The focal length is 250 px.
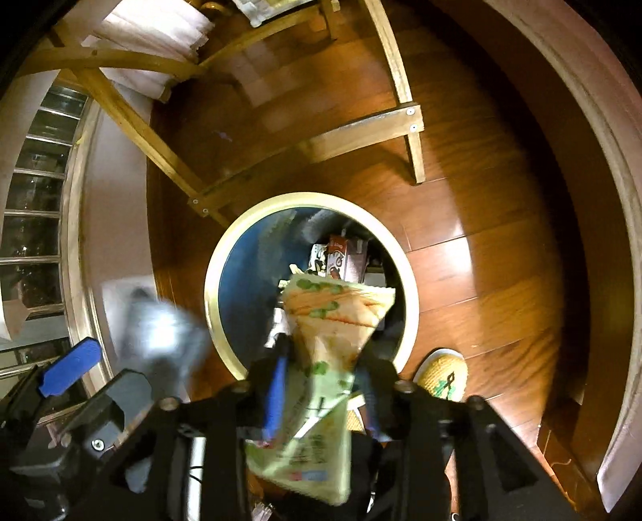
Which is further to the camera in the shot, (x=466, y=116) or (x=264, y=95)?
(x=264, y=95)

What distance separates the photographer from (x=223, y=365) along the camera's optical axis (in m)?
0.594

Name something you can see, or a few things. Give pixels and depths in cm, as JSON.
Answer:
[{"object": "green-and-orange snack packet", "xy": [333, 321], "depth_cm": 10.9}]

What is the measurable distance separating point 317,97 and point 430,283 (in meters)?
0.498

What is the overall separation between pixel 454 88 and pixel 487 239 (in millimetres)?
357

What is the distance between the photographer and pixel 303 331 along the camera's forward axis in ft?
0.356

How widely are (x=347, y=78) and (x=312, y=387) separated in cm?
64.6

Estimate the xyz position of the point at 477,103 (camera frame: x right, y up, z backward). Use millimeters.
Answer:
(347, 381, -366)

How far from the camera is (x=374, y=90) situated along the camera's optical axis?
445 millimetres

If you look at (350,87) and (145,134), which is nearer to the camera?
(145,134)

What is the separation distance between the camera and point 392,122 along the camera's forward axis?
29.5 cm

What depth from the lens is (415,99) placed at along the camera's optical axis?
411 mm

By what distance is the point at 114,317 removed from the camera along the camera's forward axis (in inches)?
15.71

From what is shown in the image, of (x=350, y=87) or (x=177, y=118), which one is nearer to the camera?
(x=350, y=87)

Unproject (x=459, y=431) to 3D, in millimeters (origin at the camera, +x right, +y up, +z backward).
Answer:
(46, -52, -60)

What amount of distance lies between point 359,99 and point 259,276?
45.3cm

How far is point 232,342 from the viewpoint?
29.2 centimetres

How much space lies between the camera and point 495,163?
14.67 inches
